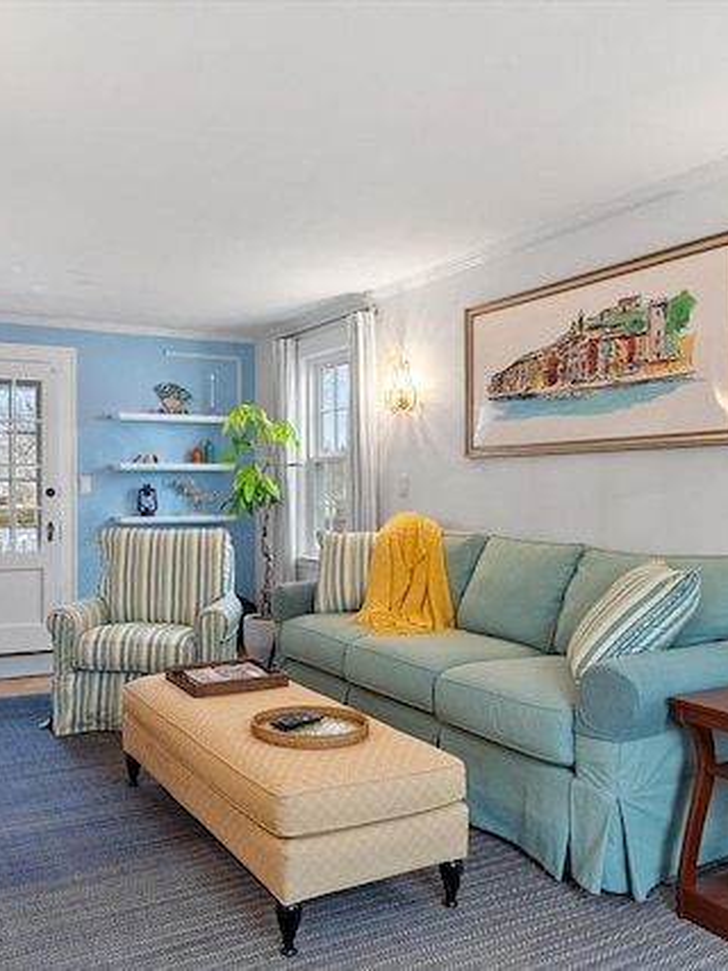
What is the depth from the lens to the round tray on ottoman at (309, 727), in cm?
248.6
